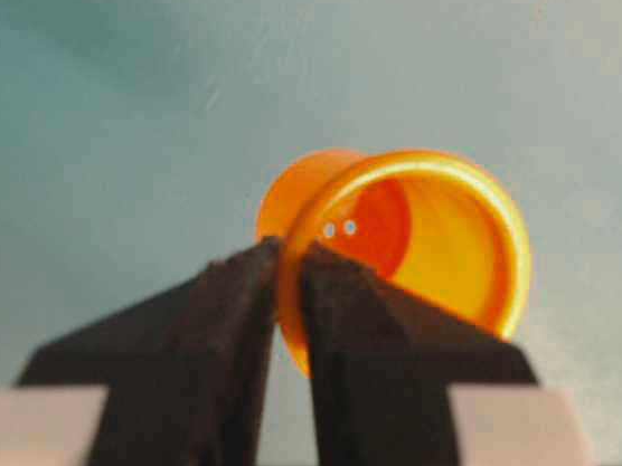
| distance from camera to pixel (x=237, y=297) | 5 inches |
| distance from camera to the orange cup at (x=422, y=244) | 8 inches |
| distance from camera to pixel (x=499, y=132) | 14 inches |
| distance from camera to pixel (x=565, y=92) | 14 inches |
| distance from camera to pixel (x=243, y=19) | 13 inches |
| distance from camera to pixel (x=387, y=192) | 8 inches |
